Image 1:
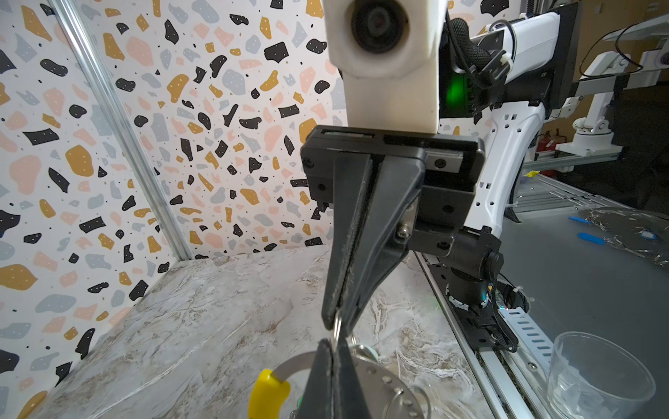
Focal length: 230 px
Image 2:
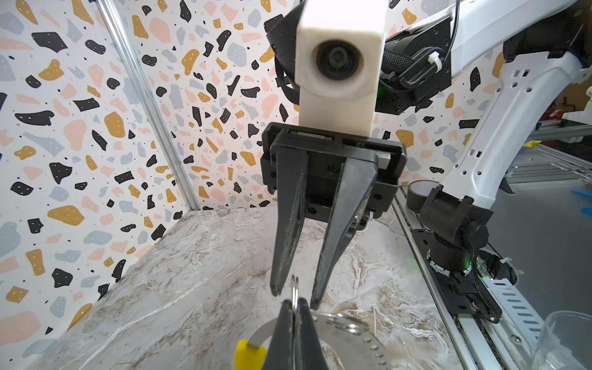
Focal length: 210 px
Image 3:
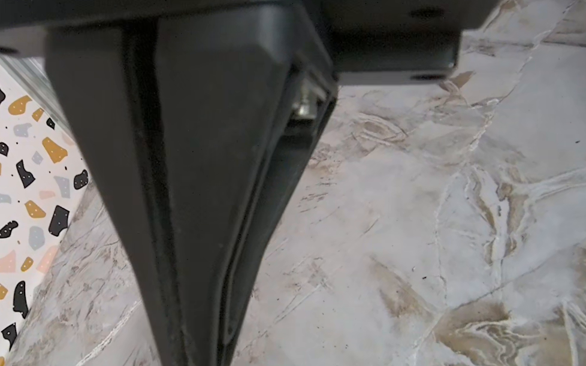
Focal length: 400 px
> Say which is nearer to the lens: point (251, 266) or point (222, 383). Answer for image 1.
Point (222, 383).
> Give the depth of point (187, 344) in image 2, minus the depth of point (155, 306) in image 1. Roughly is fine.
-0.21m.
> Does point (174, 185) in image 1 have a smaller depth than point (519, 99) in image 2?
No.
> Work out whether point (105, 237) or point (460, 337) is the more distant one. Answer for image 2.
Point (105, 237).
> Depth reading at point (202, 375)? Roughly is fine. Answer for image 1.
Roughly 0.40m.
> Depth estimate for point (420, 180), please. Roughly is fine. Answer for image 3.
Roughly 0.40m.
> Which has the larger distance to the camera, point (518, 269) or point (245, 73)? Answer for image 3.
Point (518, 269).
